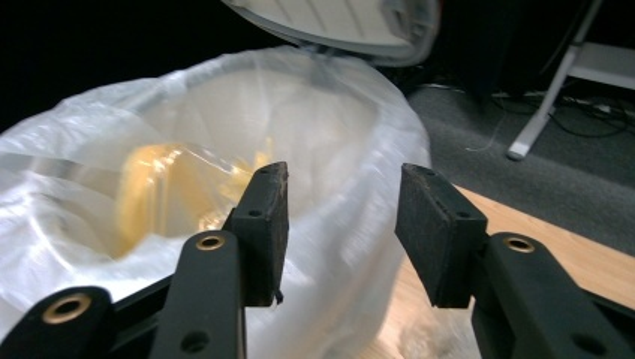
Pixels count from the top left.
Question: The surface at x=360, y=328 and the surface at x=406, y=319: distance?
Answer: 15.6 cm

Question: Which is further into the scene, the surface at x=509, y=33 or the surface at x=360, y=328?
Answer: The surface at x=509, y=33

Question: What's the z-distance of the surface at x=520, y=183 from the camera?
Answer: 129.2 cm

Question: How far from the camera would you say the surface at x=459, y=124 is?
Answer: 159.5 cm

Question: distance camera the surface at x=406, y=319
Answer: 34.2 cm

Question: In three-dimensional space, how far apart are the surface at x=520, y=183 and the surface at x=459, y=124?
Answer: 43.0 cm

